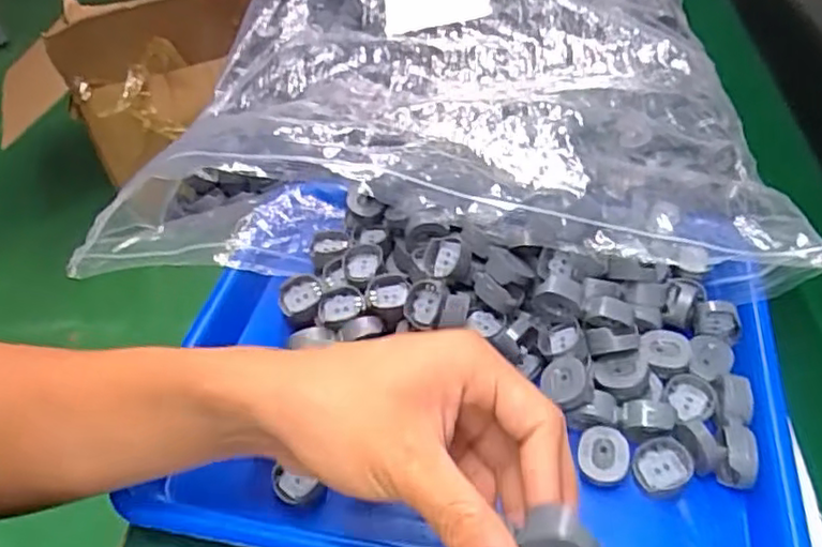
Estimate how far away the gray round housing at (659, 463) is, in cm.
34.0
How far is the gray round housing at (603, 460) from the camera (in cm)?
34.3
